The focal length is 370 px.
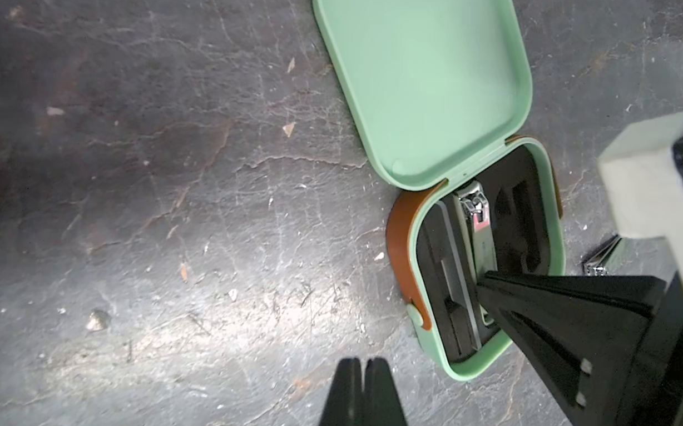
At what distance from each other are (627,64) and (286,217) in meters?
0.278

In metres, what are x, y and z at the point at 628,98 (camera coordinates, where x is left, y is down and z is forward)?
(-0.220, -0.083, 0.268)

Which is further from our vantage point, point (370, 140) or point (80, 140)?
point (370, 140)

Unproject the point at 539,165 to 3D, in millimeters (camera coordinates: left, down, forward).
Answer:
(-119, -27, 216)

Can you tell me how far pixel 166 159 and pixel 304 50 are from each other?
0.067 meters

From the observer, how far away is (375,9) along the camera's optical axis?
16.0cm

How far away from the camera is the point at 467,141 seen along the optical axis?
201mm

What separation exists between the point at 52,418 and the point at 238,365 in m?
0.062

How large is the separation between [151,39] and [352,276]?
0.124m

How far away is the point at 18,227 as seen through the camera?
123 mm

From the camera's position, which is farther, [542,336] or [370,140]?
[542,336]

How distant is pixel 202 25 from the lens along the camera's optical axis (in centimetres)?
13.2

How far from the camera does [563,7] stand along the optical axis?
217 mm

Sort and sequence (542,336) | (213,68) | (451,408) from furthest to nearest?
(451,408) > (542,336) > (213,68)

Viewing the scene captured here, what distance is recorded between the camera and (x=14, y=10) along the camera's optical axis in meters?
0.110

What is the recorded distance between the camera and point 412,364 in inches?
8.45

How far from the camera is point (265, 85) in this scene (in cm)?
14.7

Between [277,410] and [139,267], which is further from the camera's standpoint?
[277,410]

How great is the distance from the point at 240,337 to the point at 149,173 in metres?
0.073

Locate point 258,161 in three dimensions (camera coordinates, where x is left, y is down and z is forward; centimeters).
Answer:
(3.3, -2.0, 15.2)

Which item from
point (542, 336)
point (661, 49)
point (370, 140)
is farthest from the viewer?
point (661, 49)

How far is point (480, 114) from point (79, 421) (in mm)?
216

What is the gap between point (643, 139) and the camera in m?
0.110
